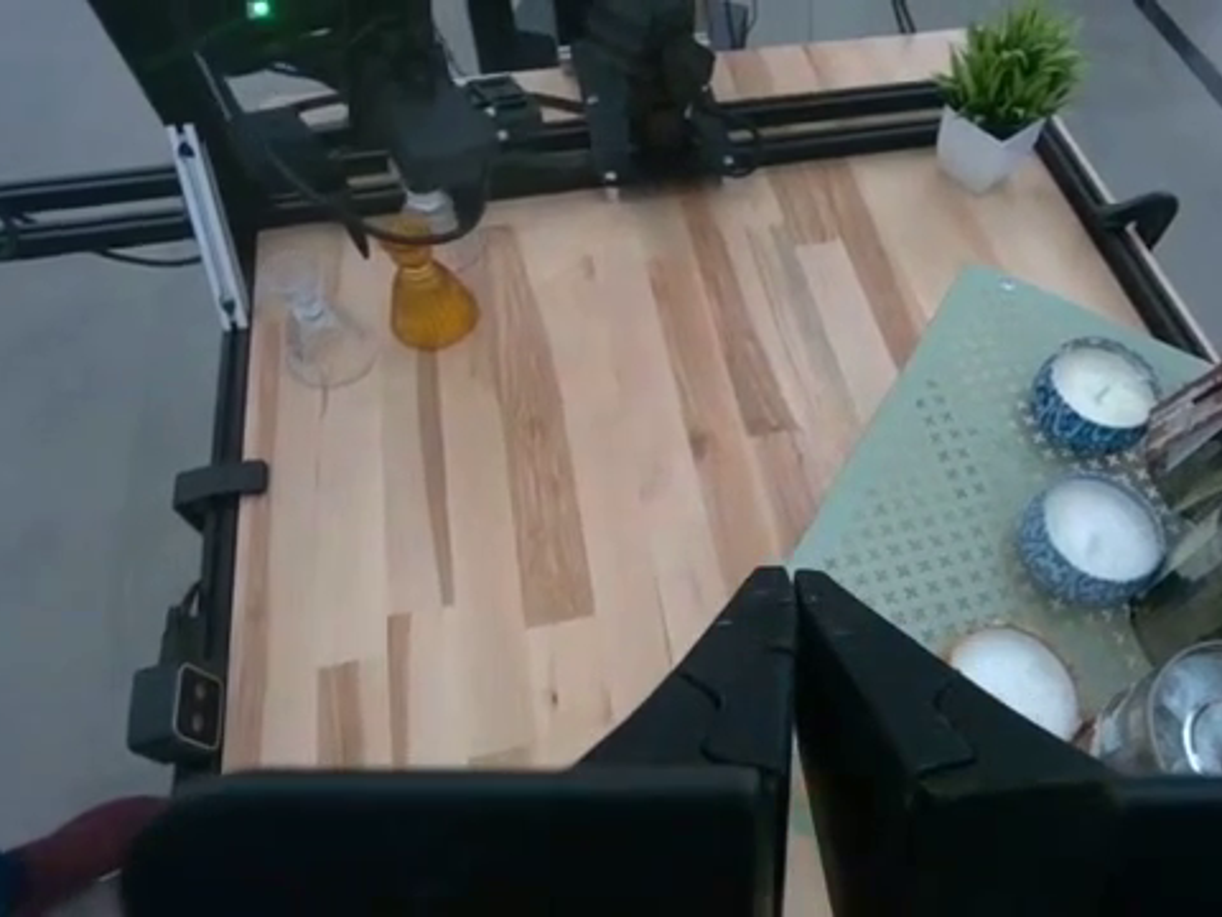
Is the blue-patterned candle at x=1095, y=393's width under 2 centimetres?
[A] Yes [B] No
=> B
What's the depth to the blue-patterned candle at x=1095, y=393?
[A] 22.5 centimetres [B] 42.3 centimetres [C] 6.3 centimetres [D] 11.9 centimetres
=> B
